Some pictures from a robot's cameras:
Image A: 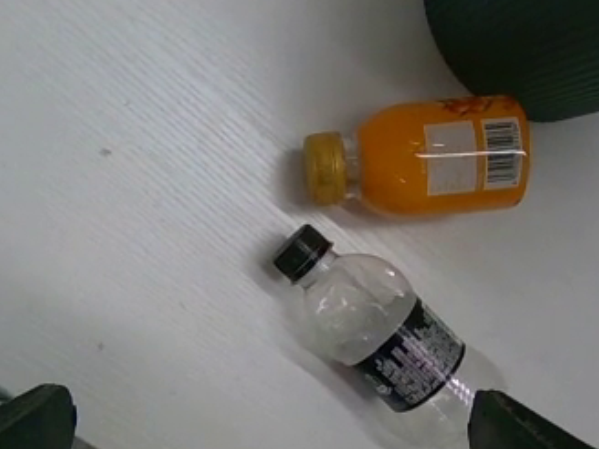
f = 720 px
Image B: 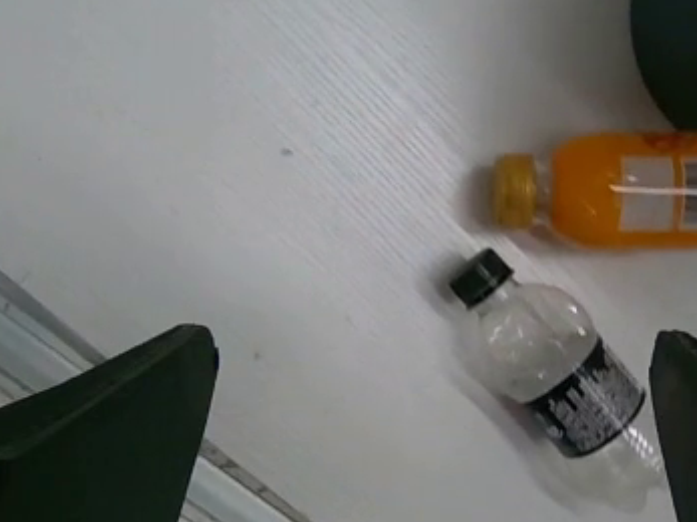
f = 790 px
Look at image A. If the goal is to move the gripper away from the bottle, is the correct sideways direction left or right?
left
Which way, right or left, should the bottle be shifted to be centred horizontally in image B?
left
